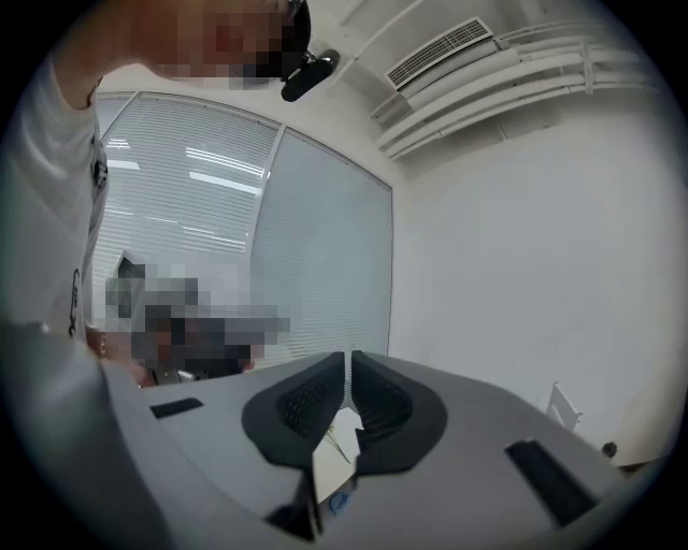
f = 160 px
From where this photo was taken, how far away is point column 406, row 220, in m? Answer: 1.553
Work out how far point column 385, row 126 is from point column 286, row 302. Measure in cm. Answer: 211.4
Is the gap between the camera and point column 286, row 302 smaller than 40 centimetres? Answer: no
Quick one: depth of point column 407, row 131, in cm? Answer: 119.9
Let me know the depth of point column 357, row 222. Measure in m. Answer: 1.176
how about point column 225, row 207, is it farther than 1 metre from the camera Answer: no
